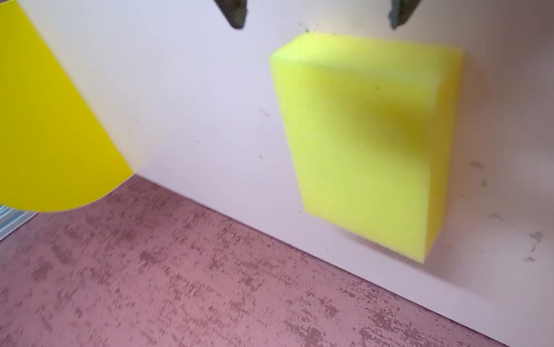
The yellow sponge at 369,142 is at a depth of 13.1 cm.
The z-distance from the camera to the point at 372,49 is 12.8 cm.
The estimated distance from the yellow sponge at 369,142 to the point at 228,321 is 32.6 cm.
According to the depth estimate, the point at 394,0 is 8.8 cm from the camera.
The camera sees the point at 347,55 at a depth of 13.0 cm.
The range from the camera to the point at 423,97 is 10.6 cm.
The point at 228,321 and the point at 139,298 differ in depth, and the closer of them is the point at 228,321.
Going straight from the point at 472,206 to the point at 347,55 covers 8.6 cm.
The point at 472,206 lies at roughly 14.7 cm from the camera.
